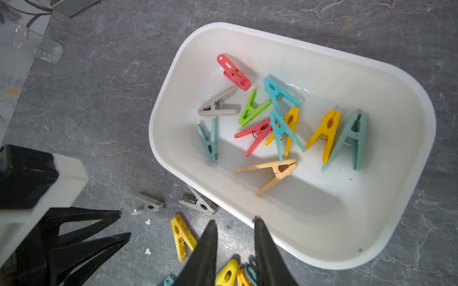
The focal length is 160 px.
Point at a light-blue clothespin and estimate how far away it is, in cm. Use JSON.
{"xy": [352, 136], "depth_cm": 17.1}
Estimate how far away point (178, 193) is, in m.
0.25
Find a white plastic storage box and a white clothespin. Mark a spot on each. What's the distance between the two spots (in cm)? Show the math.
White plastic storage box: pixel (331, 215), depth ≈ 17.8 cm
White clothespin: pixel (201, 204), depth ≈ 22.0 cm
Gap across the image ≈ 15.2 cm
Depth gap = 22.0 - 17.8 = 4.2 cm
Distance = √(gap across the image² + depth gap²) = √(15.2² + 4.2²) = 15.8 cm
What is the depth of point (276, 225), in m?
0.16
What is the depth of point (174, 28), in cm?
28.5
